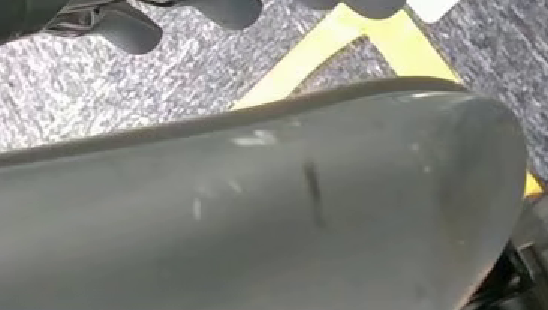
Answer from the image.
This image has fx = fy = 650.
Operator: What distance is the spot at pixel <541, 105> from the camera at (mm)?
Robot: Around 590 millimeters.
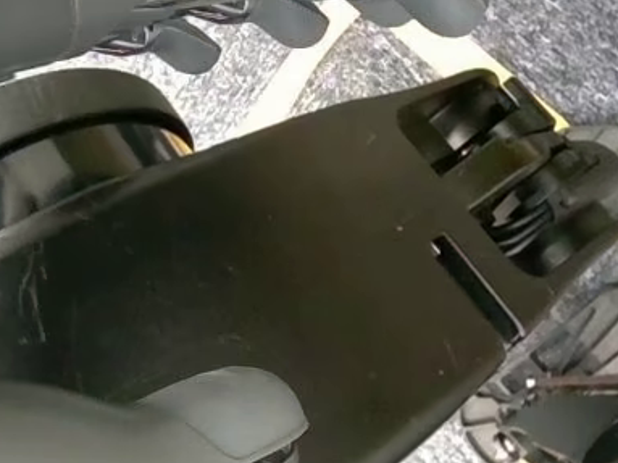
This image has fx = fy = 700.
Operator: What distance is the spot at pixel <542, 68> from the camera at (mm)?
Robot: Around 607 millimeters.
